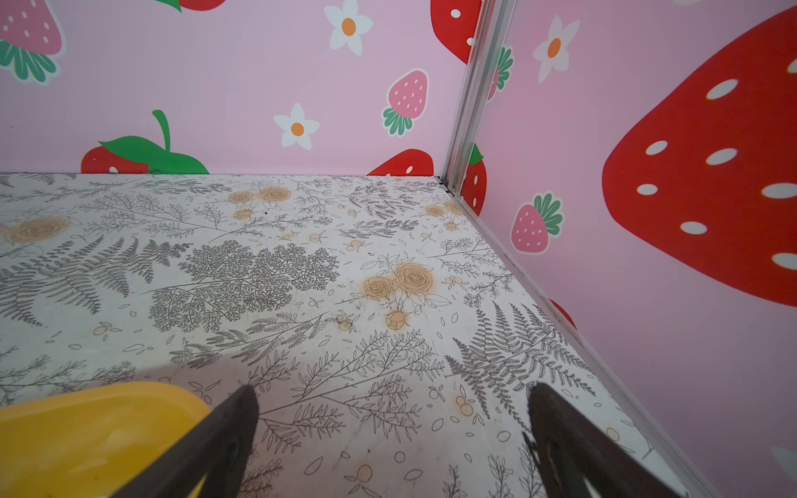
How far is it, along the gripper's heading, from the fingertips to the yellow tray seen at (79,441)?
11 mm
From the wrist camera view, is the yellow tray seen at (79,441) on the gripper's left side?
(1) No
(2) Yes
2
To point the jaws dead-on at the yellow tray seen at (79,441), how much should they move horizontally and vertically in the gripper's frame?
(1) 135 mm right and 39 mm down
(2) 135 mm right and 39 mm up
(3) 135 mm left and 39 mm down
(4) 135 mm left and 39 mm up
3
